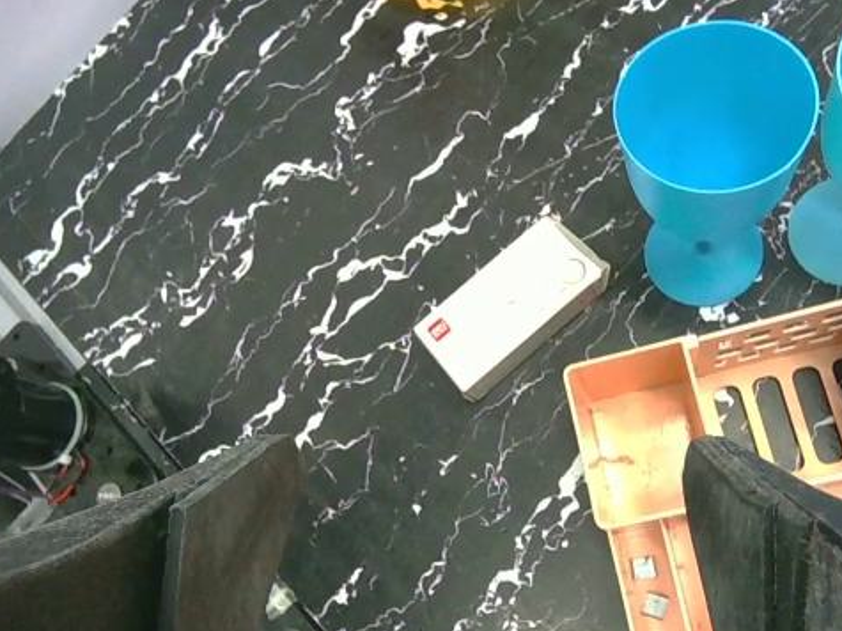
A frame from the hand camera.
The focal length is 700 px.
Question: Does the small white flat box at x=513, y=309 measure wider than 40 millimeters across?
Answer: Yes

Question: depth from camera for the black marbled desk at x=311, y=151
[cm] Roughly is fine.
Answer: Estimated at 54 centimeters.

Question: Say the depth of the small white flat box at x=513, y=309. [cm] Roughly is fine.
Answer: Its depth is about 43 centimeters.

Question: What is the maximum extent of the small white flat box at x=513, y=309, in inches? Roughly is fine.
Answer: I'd guess 5 inches.

